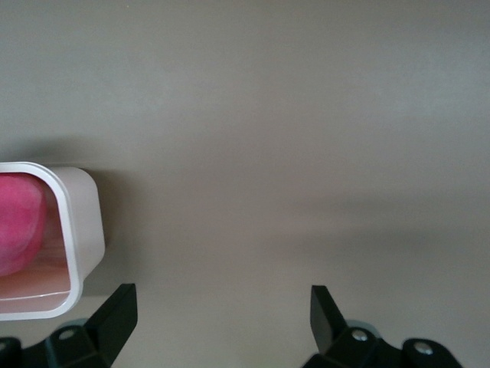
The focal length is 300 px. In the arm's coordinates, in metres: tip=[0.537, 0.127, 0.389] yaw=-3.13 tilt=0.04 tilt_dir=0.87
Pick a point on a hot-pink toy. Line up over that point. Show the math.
Hot-pink toy: pixel (19, 222)
Where the gripper would land: (244, 187)
Error right in the picture: about -0.332 m
Error up in the picture: about -0.033 m
Picture right, in the arm's axes = (cos(yaw), sin(yaw)) = (cos(-3.13), sin(-3.13)) = (-1.000, -0.012)
Picture up, in the arm's axes = (-sin(yaw), cos(yaw)) = (0.012, -1.000)
Move = error right * picture right + error up * picture up = -0.332 * (-1.000, -0.012) + (-0.033) * (0.012, -1.000) = (0.332, 0.037) m
Goal = tip + move = (0.537, 0.127) + (0.332, 0.037) = (0.869, 0.164) m
Length of the move = sqrt(0.332^2 + 0.037^2) = 0.334 m
Lined up before moving (within 0.02 m)? 0.334 >= 0.02, so no
